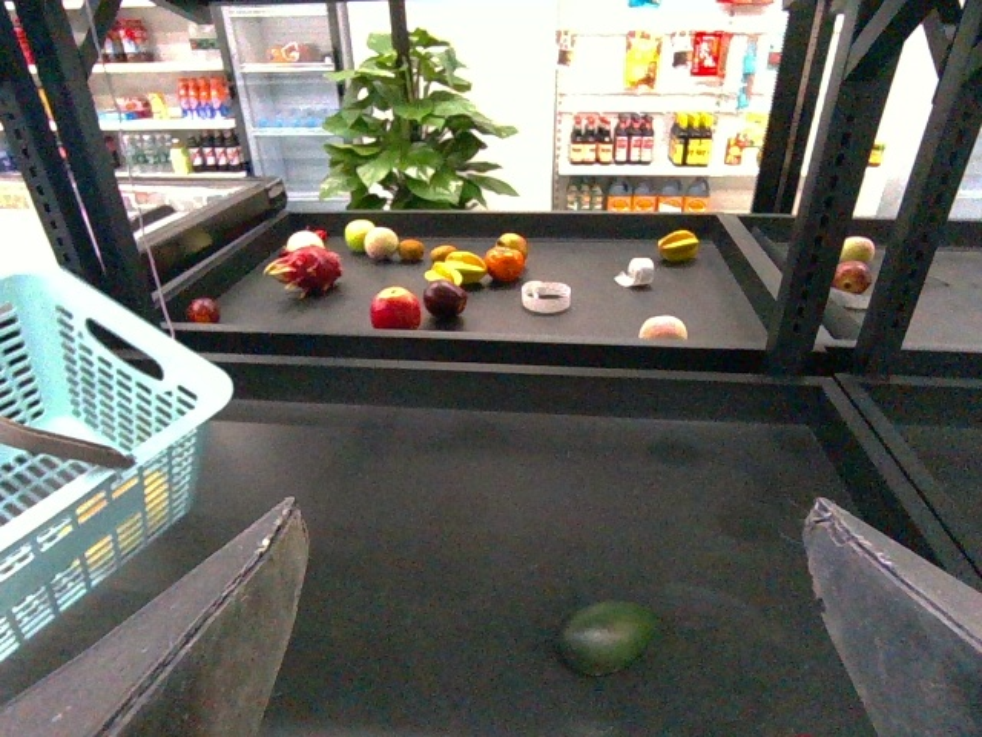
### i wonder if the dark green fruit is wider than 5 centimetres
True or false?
True

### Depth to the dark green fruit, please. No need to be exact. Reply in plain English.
Roughly 53 centimetres.

